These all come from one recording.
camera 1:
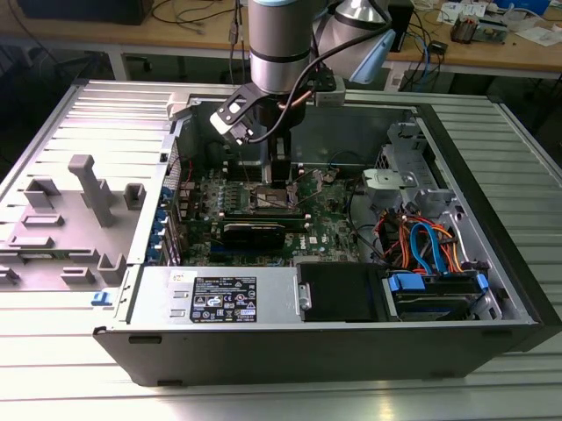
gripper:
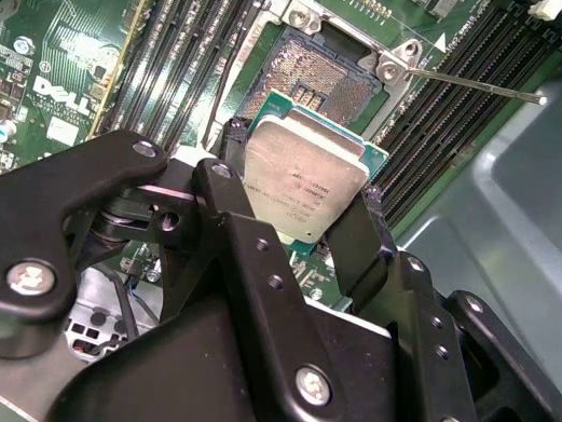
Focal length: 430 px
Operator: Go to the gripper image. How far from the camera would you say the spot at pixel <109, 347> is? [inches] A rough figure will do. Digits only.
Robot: 11
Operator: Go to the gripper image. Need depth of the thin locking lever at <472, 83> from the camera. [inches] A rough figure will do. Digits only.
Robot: 6
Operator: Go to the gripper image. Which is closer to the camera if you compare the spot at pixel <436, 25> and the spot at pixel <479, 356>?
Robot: spot at pixel <479, 356>
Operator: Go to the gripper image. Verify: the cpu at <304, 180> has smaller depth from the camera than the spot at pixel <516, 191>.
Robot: Yep
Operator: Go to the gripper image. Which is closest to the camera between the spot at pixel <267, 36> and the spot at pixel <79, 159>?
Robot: spot at pixel <79, 159>
